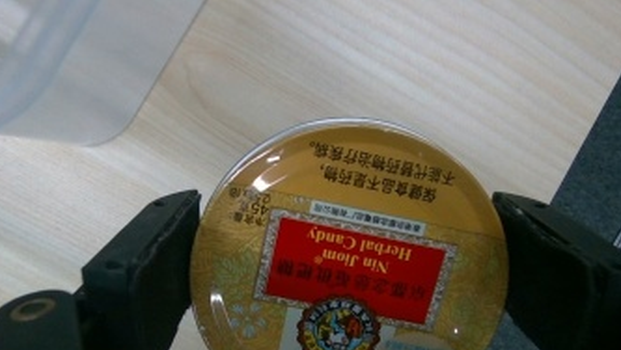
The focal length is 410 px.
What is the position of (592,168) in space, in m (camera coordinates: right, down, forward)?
(0.610, -0.014, 0.875)

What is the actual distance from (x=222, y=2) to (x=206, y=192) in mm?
99

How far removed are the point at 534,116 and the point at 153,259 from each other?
22.3 centimetres

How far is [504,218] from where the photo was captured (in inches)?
3.49

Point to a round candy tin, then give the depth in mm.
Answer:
[349,270], 79 mm

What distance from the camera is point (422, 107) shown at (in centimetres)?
22.1

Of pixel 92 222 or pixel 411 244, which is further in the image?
pixel 92 222

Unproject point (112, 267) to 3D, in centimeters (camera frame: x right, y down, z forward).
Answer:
(-3.2, 1.5, 6.4)

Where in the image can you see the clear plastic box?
[27,71]

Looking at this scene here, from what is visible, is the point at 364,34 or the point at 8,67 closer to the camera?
the point at 8,67

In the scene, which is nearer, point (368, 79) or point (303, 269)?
point (303, 269)

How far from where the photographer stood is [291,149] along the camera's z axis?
0.078 meters

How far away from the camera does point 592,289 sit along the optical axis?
0.212ft

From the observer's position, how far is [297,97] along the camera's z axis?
0.706ft

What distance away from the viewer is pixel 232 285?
3.12 inches

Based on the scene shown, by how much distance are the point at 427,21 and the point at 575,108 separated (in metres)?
0.097

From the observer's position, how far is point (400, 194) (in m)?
0.079

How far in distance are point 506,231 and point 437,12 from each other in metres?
0.170

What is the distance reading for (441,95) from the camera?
0.222 meters
